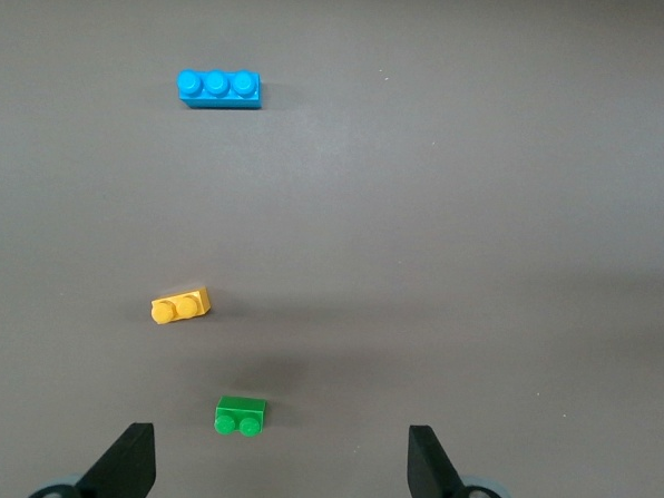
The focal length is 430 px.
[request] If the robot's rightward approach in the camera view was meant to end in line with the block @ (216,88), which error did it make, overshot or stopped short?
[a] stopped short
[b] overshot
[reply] [b]
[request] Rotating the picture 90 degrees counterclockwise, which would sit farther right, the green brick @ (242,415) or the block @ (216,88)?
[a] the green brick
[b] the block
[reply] [a]
